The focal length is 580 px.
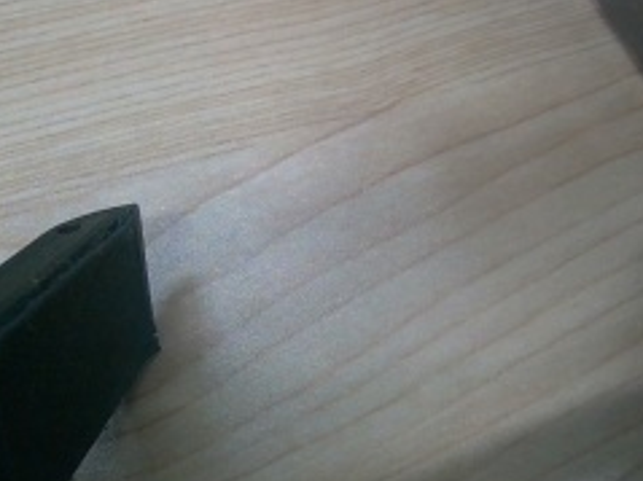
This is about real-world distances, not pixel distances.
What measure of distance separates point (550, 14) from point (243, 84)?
0.223 feet

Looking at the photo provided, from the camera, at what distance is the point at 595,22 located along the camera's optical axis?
0.12m

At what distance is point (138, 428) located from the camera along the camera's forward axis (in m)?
0.09

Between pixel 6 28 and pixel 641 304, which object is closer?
pixel 641 304

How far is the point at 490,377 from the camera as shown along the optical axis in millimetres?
93

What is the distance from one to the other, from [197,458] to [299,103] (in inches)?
2.60

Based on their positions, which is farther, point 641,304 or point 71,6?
point 71,6

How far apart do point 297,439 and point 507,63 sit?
8.3 cm

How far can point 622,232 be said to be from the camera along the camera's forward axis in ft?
0.33

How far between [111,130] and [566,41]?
3.73 inches

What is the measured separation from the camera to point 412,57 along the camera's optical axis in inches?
4.65

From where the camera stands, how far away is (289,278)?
101 millimetres

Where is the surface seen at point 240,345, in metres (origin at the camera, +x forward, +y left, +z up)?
(0.097, 0.013, -0.017)

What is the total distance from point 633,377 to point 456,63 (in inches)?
2.69

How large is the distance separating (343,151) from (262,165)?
15mm

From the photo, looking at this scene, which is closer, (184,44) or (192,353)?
(192,353)

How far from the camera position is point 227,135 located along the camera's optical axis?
0.369 ft

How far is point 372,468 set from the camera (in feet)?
0.29

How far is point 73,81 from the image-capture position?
0.12 m

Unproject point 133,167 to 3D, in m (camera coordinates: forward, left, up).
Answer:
(0.110, 0.035, 0.014)

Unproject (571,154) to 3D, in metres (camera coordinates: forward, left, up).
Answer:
(0.108, -0.048, 0.017)
